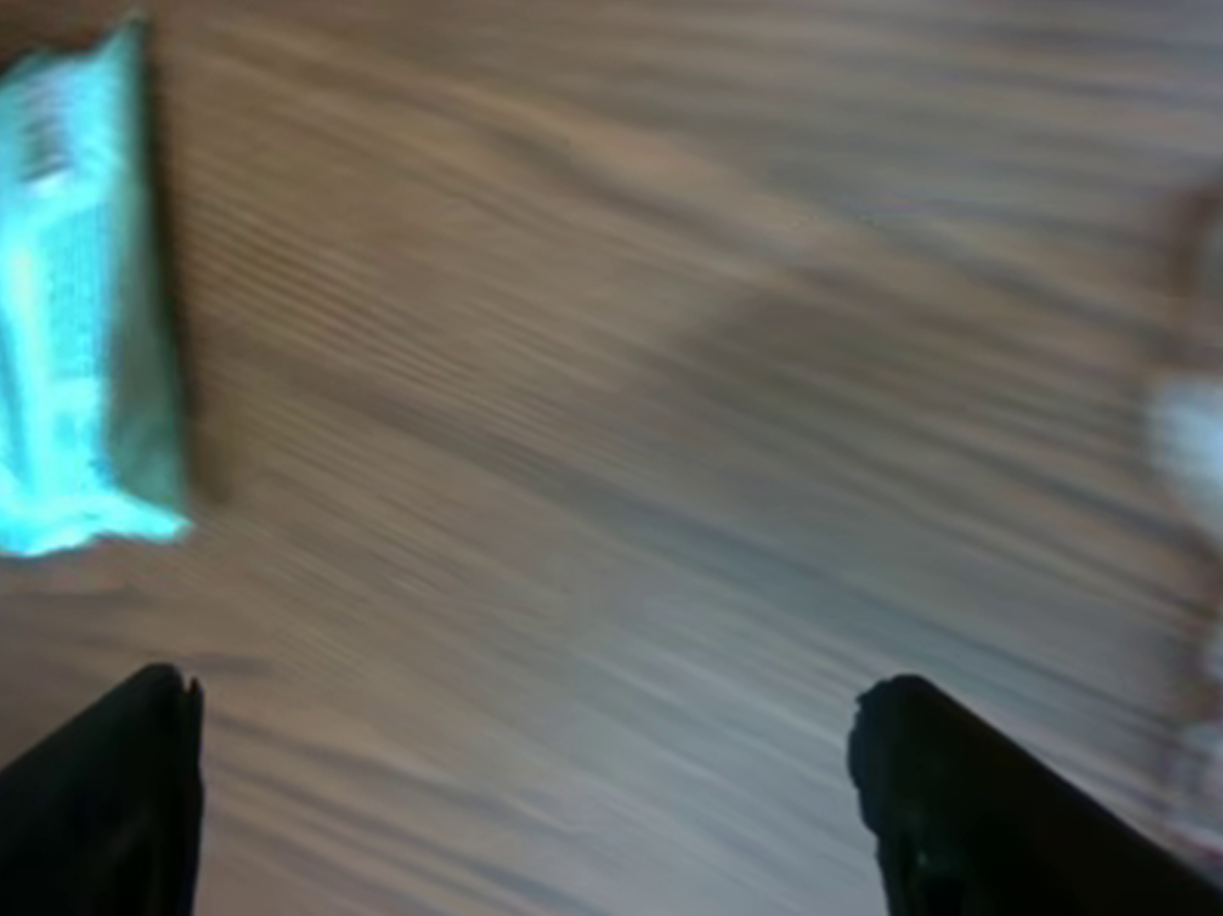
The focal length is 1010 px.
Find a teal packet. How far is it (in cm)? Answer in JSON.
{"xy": [17, 159], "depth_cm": 24.2}
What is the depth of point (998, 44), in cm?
16.7
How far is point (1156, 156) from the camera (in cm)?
16.0
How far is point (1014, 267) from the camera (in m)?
0.173
